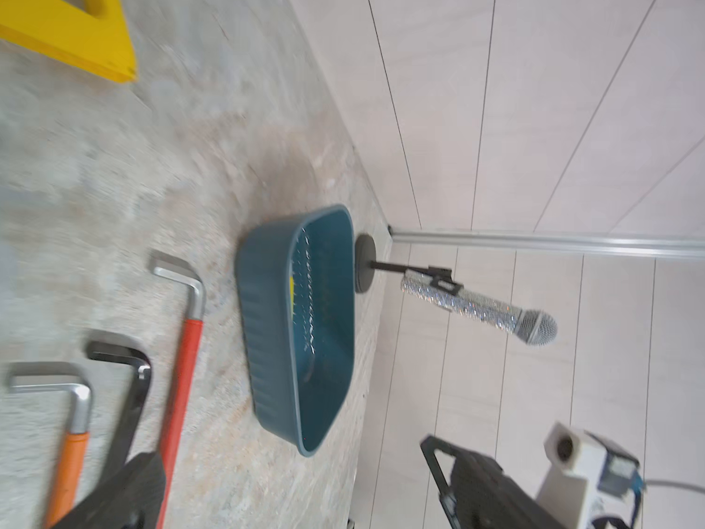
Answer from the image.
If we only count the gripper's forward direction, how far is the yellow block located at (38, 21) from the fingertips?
10.6cm
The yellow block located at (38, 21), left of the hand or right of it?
left
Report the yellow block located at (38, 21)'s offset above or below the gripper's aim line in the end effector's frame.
up: 12.2cm
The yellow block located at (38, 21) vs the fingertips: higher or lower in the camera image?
higher
